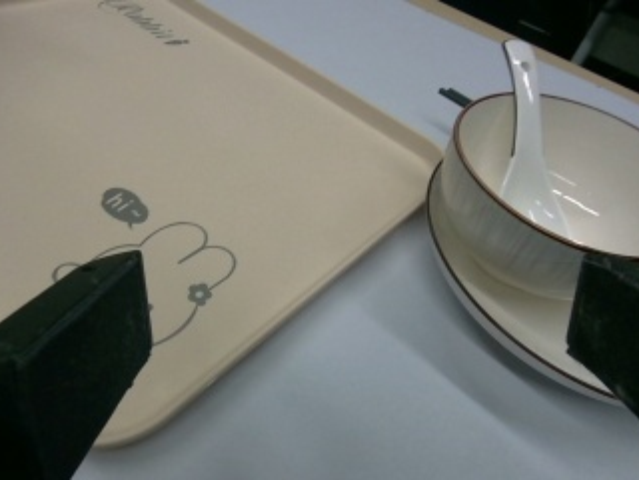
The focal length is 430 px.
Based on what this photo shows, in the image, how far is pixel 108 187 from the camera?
24.6cm

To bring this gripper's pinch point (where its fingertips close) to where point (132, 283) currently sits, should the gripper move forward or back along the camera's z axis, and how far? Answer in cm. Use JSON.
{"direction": "back", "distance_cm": 2.9}

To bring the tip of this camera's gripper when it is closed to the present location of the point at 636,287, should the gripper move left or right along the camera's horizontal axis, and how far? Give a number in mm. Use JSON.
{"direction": "right", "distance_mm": 45}

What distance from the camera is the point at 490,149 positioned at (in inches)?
9.30

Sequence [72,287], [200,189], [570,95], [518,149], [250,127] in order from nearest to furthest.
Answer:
1. [72,287]
2. [518,149]
3. [200,189]
4. [250,127]
5. [570,95]

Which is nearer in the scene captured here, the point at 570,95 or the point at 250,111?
the point at 250,111

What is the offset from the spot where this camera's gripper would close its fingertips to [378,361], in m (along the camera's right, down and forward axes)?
(0.018, 0.047, 0.088)

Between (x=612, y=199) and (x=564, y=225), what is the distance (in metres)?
0.031

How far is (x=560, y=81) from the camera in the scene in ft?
1.322

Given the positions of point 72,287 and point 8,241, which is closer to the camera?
point 72,287

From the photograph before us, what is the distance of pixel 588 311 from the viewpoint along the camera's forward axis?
0.086m

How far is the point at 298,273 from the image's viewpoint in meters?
0.224

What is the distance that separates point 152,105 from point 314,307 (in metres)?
0.188

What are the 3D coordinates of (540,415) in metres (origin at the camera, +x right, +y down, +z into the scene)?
(0.099, 0.078, 0.193)

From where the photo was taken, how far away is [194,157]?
27.0 cm

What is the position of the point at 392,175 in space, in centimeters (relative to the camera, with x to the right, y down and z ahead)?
(4.7, -4.2, 28.2)

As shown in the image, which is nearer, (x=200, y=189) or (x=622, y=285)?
(x=622, y=285)

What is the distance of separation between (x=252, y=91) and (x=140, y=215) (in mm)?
139

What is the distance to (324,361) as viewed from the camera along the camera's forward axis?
19.6 cm

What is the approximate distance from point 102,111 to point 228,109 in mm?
82

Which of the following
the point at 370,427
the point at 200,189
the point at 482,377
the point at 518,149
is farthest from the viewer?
the point at 200,189

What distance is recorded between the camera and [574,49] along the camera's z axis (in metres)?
1.549

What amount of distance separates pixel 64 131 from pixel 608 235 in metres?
0.324

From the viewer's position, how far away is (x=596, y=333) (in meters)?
0.084

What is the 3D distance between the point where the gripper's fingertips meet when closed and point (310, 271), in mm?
115

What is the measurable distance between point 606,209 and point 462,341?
11.1 cm

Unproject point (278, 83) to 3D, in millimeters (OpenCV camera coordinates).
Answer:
(-32, -121, 333)
